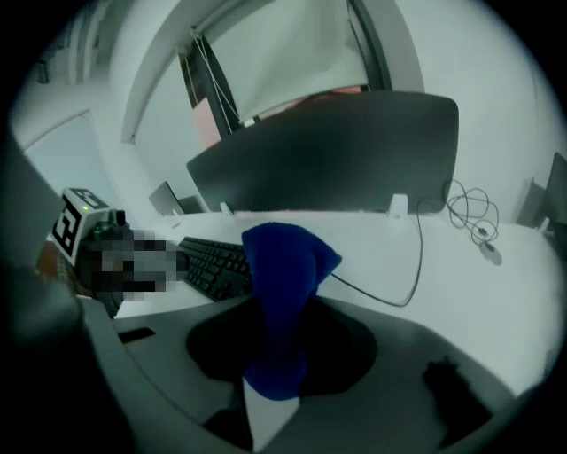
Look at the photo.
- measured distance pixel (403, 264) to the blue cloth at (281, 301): 230 millimetres
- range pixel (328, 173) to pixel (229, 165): 283 millimetres
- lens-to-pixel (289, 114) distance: 224 millimetres
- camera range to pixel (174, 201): 715 millimetres
